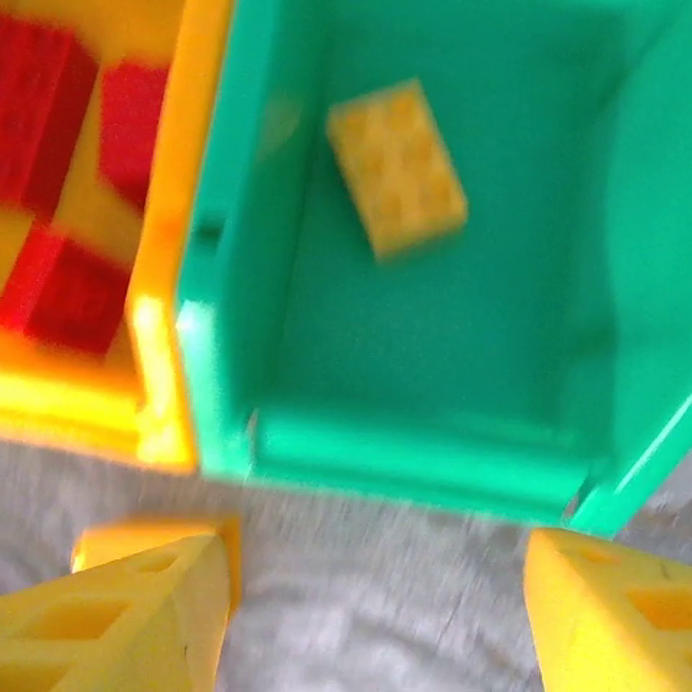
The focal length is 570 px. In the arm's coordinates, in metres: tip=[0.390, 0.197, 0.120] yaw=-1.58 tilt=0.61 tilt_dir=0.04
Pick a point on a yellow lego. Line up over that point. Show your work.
Yellow lego: at (392, 157)
Where the gripper would land: (386, 499)
Error right in the picture ≈ 0.005 m
Error up in the picture ≈ 0.112 m
Picture right, in the arm's axes = (cos(yaw), sin(yaw)) = (cos(-1.58), sin(-1.58)) = (-0.009, -1.000)
Picture up, in the arm's axes = (-sin(yaw), cos(yaw)) = (1.000, -0.009)
Move = error right × picture right + error up × picture up = 0.005 × (-0.009, -1.000) + 0.112 × (1.000, -0.009) = (0.112, -0.006) m
Target = tip + move = (0.390, 0.197) + (0.112, -0.006) = (0.502, 0.191) m
Length of the move = √(0.112² + (-0.006)²) = 0.112 m
Lined up already (within 0.02 m)? 0.112 ≥ 0.02, so no
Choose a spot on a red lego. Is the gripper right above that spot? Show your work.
Red lego: at (20, 100)
Where the gripper would land: (386, 499)
Error right in the picture ≈ -0.118 m
Error up in the picture ≈ 0.134 m
Picture right, in the arm's axes = (cos(yaw), sin(yaw)) = (cos(-1.58), sin(-1.58)) = (-0.009, -1.000)
Picture up, in the arm's axes = (-sin(yaw), cos(yaw)) = (1.000, -0.009)
Move = error right × picture right + error up × picture up = -0.118 × (-0.009, -1.000) + 0.134 × (1.000, -0.009) = (0.135, 0.117) m
Target = tip + move = (0.390, 0.197) + (0.135, 0.117) = (0.525, 0.314) m
Length of the move = √(0.135² + 0.117²) = 0.179 m
Lined up (within 0.02 m)? 0.179 ≥ 0.02, so no
